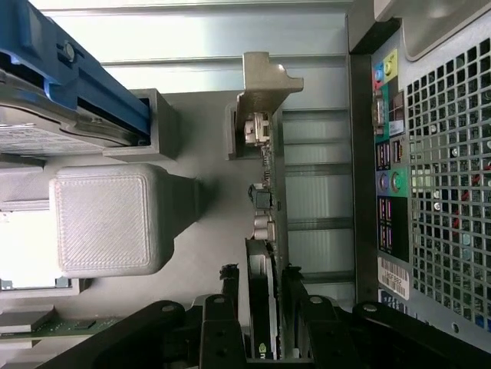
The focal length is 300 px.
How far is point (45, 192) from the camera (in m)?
0.213
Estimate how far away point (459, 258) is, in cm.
12.9
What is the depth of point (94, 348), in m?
0.076
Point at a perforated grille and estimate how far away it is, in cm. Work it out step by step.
Location: (449, 101)
Edge pixels: (448, 61), (448, 307)
Size in the image = 307 - 61 = 246 px
Actual size ≈ 11.1 cm
Distance = focal length × actual size / size in the image = 300 × 11.1 / 246 = 13.5 cm
